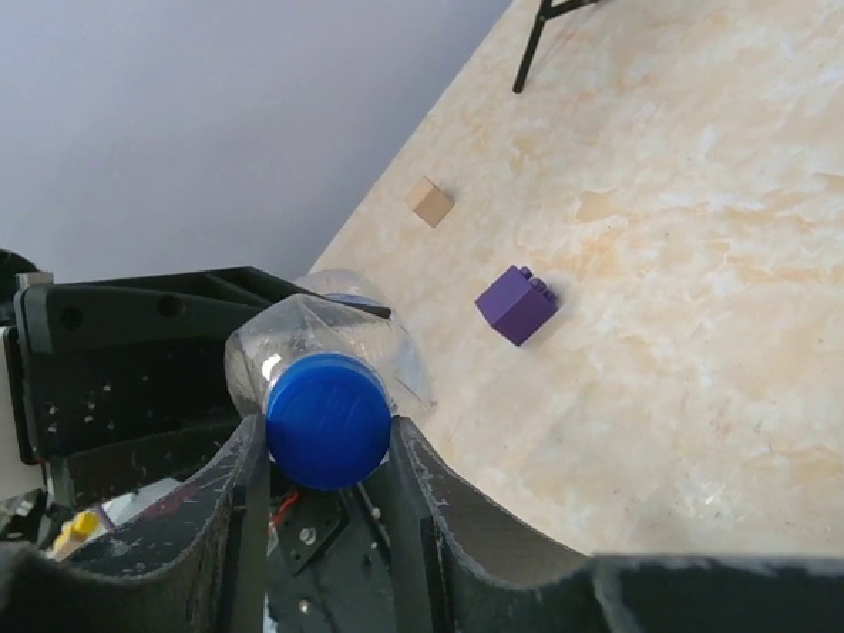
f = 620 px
Q: The purple cube or the blue cap: which one is farther away from the camera?
A: the purple cube
Q: What would you say the width of the blue cap is?
A: around 2.8 centimetres
Q: I need the width of the purple cube.
A: around 4.5 centimetres
